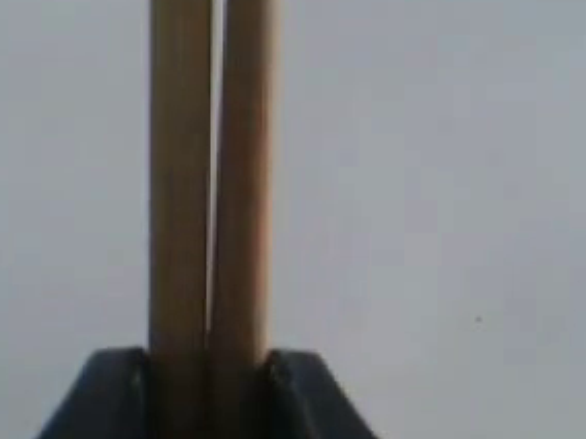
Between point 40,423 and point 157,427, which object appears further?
point 40,423

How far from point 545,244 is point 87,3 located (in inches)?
8.77

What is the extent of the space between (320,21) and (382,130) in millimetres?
51

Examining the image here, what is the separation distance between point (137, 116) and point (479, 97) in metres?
0.127

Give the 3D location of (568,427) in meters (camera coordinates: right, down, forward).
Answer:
(0.123, 0.093, 0.482)

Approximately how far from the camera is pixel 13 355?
0.313m

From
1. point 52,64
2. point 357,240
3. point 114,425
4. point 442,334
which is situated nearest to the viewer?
point 114,425

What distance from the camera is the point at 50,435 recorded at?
0.093 metres

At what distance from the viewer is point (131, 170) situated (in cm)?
30.3

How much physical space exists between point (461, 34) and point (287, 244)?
0.091 meters

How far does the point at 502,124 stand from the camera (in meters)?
0.369

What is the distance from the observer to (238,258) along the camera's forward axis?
0.359 feet

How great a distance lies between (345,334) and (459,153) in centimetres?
7.9

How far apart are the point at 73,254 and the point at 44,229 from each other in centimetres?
1.4

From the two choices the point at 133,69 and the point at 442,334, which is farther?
the point at 442,334

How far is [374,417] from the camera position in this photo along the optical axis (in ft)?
1.351

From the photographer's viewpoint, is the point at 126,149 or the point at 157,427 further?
the point at 126,149

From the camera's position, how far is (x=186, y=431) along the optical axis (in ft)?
0.356

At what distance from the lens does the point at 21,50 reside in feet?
0.876

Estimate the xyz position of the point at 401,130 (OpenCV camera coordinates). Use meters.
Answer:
(0.037, -0.030, 0.348)

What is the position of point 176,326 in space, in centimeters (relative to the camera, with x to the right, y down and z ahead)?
(-1.2, 1.1, 10.7)

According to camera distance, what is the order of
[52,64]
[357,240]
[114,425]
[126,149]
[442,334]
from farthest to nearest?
[442,334]
[357,240]
[126,149]
[52,64]
[114,425]

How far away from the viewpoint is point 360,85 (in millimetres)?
329
